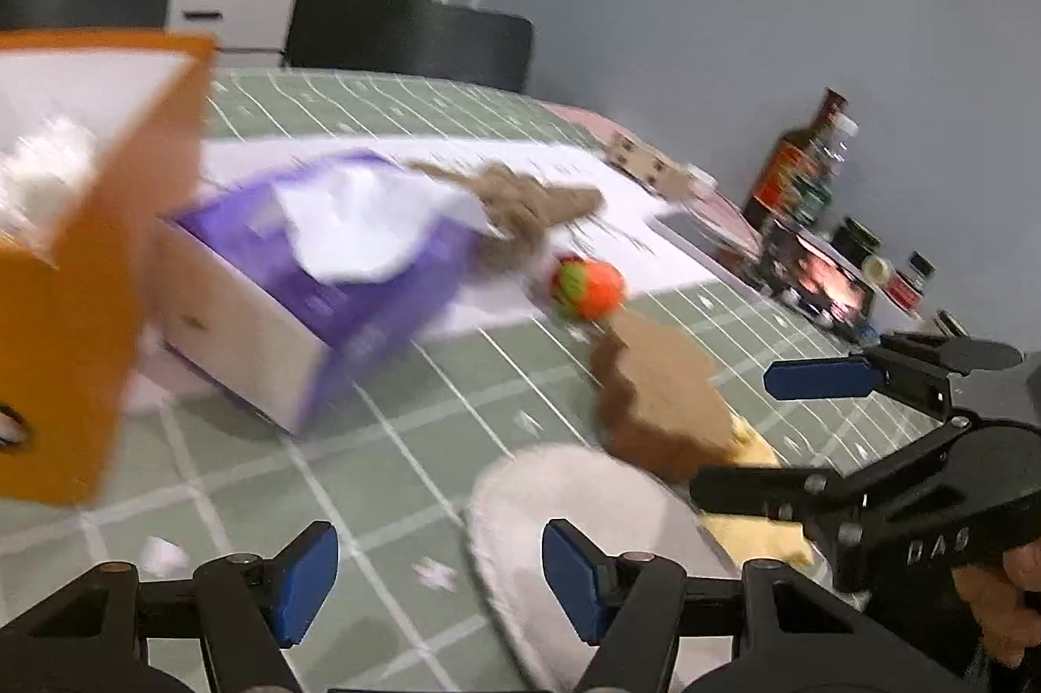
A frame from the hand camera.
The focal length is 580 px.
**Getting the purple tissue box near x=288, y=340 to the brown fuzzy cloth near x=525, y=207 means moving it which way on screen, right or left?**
right

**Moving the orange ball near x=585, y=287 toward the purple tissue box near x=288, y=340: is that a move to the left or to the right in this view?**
left

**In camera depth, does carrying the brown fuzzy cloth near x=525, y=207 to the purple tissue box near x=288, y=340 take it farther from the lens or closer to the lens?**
closer

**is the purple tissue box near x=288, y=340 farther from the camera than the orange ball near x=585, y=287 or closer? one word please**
closer

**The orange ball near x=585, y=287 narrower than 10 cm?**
Yes.

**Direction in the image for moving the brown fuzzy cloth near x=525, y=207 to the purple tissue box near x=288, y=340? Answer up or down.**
down

